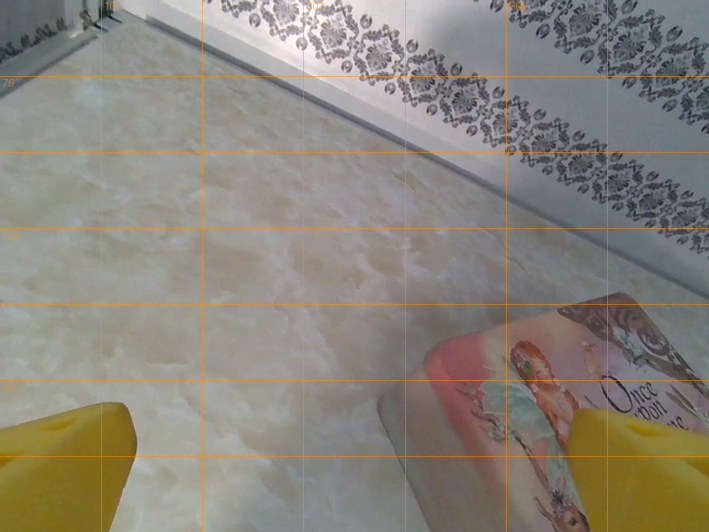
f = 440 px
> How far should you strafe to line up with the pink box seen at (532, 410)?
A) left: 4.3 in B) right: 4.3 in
B
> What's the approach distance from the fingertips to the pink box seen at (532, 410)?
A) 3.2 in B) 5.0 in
B
